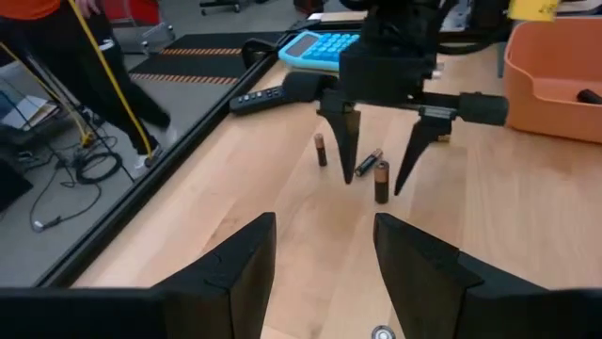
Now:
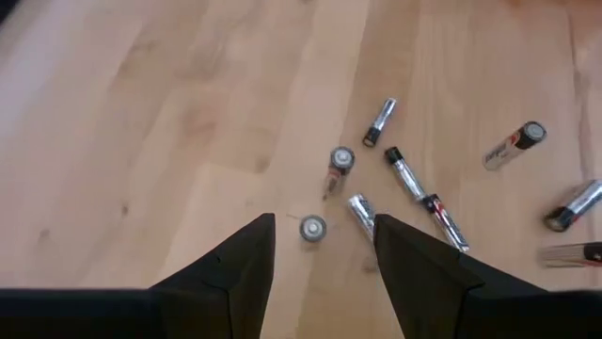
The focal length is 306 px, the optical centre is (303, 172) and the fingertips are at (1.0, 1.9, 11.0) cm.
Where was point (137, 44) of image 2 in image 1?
[227, 218]
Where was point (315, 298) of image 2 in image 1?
out of view
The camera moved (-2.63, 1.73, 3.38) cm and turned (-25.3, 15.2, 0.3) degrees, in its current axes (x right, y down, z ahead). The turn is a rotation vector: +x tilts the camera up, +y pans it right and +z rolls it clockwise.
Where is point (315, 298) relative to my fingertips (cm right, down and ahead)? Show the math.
Match in image 1: out of view, so can't triangulate
Depth ≈ 18.2 cm
Right of the camera = (x − centre x) × depth / focal length = (315 − 303) × 18.2 / 306 = 0.7 cm
Down from the camera = (y − centre y) × depth / focal length = (298 − 172) × 18.2 / 306 = 7.5 cm
Offset = (right, down, depth) − fingertips = (0.7, 7.5, 18.2) − (1.0, 1.9, 11.0) = (-0.3, 5.6, 7.2) cm
Between the fingers? no
